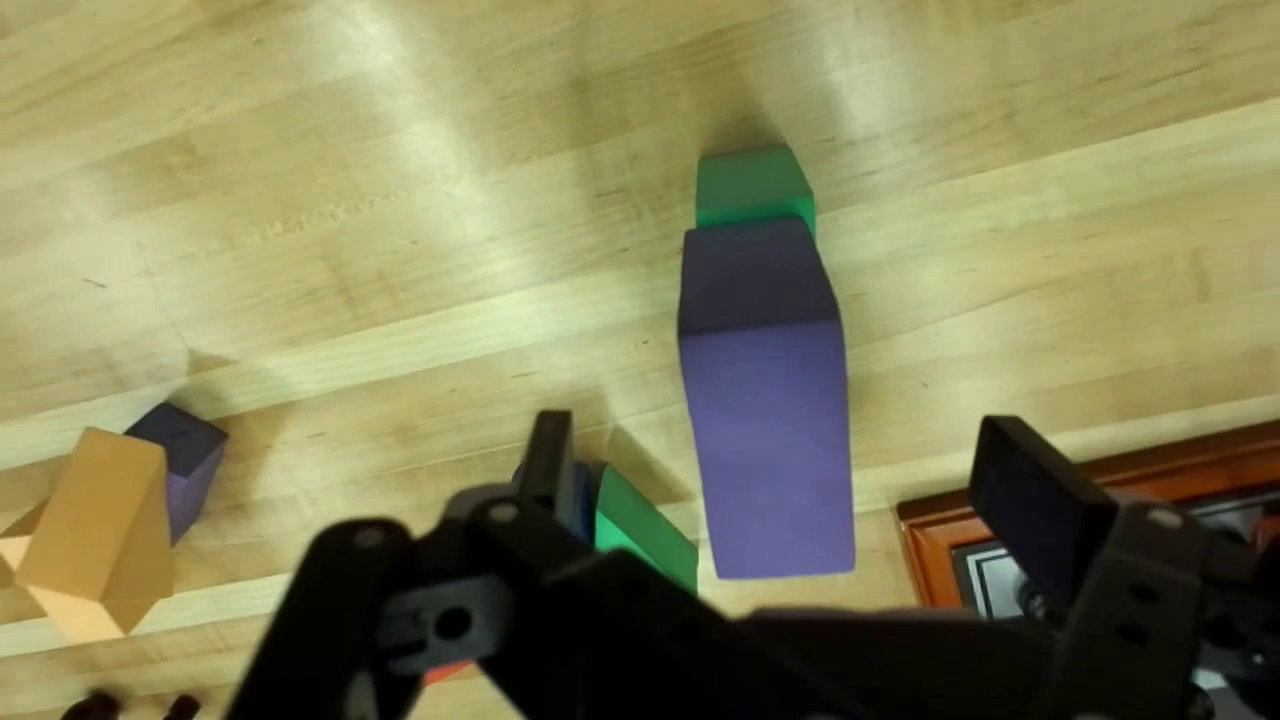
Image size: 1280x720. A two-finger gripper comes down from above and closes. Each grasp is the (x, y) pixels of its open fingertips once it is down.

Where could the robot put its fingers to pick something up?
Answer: [[658, 401], [876, 380]]

